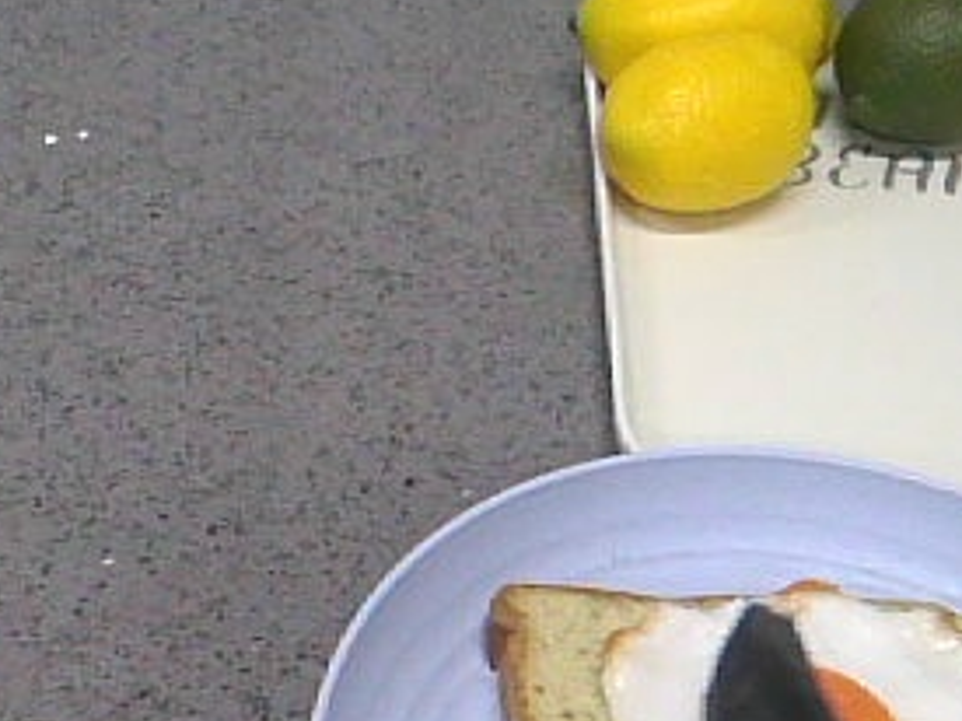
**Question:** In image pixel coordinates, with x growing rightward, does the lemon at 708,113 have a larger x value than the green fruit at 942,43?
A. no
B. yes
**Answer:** A

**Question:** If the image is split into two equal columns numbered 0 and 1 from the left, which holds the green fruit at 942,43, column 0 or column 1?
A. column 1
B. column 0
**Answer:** A

